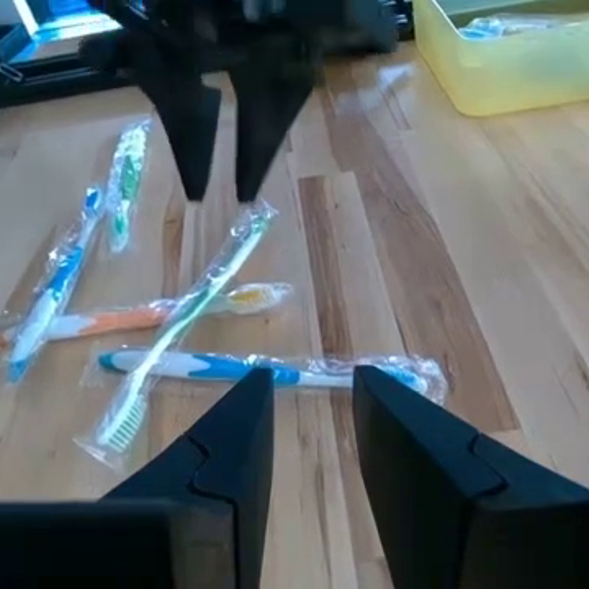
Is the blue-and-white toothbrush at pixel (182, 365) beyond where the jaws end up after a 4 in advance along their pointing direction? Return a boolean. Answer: True
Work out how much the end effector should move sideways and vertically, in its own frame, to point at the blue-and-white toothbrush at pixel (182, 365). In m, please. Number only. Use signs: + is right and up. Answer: -0.061, -0.085
